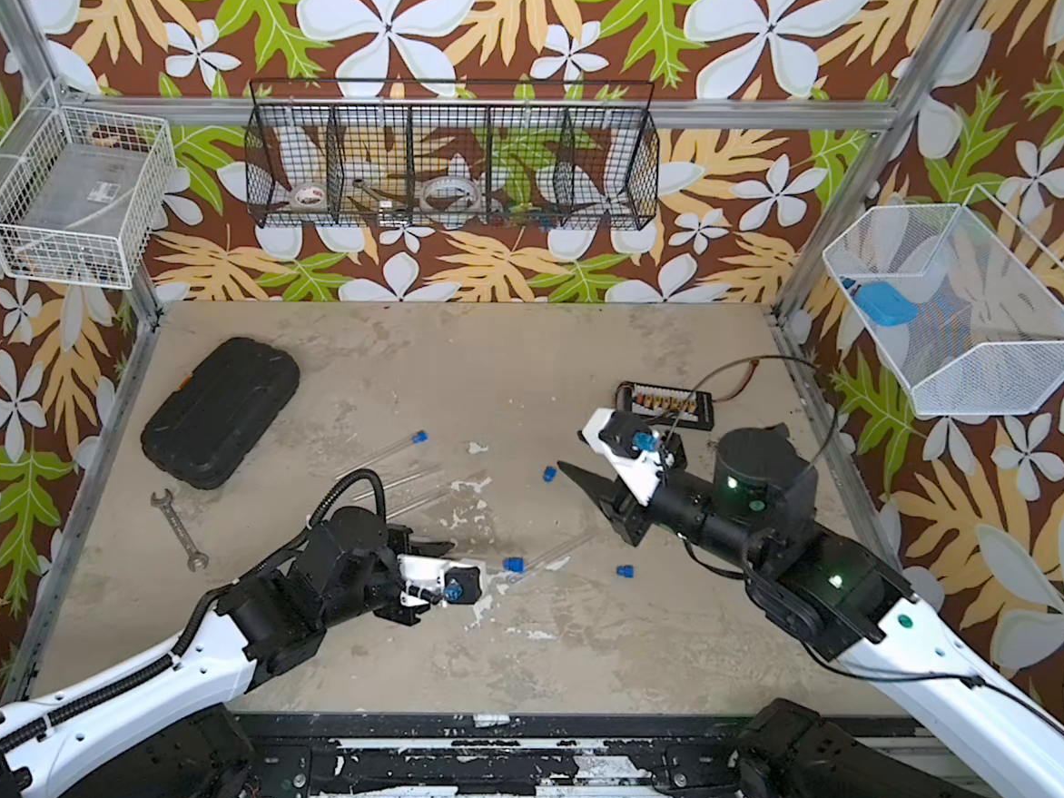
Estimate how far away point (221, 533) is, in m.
0.952
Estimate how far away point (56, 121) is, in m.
0.909
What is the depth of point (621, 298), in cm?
125.1
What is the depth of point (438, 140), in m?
0.969
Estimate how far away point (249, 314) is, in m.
1.250
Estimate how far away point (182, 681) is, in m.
0.511
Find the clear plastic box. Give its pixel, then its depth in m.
(90, 189), 0.875 m
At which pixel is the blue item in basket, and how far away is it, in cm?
(888, 307), 86.8 cm
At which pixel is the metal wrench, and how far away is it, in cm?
(197, 561), 92.0 cm
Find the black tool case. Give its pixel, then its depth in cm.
(221, 412), 100.5 cm
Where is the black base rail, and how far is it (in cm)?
(636, 766), 76.8 cm
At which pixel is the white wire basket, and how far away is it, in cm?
(77, 197), 87.3 cm
